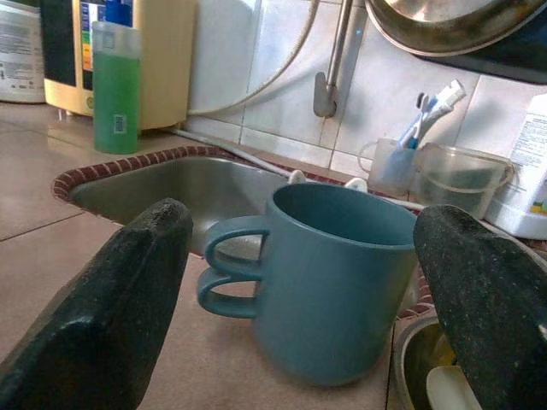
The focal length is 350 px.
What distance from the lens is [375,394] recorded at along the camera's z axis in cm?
19.2

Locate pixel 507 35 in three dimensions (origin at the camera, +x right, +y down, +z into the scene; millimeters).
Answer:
(308, -221, 459)

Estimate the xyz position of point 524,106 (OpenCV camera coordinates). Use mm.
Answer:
(380, -145, 526)

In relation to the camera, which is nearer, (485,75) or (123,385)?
(123,385)

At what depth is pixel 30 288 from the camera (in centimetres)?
22.1

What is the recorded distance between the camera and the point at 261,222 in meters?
0.174

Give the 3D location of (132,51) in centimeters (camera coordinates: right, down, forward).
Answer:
(-19.6, -20.4, 46.8)

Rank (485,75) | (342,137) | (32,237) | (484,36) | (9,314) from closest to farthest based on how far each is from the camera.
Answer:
(9,314)
(32,237)
(484,36)
(485,75)
(342,137)

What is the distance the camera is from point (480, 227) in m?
0.082

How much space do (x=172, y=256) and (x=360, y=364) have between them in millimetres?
138

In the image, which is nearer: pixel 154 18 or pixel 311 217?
pixel 311 217

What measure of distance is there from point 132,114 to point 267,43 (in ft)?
0.959

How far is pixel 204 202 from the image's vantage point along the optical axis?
642mm

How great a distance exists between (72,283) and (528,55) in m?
0.607

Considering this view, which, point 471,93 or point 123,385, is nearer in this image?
point 123,385

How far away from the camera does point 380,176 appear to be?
1.865 feet

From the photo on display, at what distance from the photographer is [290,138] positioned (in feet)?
2.212

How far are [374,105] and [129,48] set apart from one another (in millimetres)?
398

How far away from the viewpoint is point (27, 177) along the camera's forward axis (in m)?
0.378

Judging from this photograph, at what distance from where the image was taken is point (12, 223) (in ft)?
0.941

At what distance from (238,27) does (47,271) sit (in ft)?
1.864

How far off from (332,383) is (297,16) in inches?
23.72

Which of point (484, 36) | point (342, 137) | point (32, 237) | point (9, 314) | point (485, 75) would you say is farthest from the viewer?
point (342, 137)
